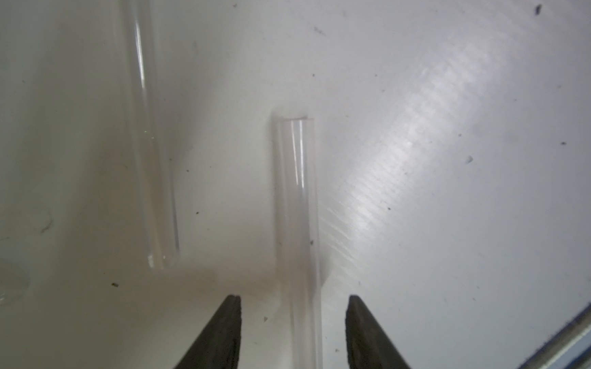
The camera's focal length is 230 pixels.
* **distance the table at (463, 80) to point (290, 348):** 15.1 centimeters
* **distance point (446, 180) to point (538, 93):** 4.6 centimeters
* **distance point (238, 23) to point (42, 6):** 7.8 centimeters
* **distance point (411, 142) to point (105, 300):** 17.5 centimeters
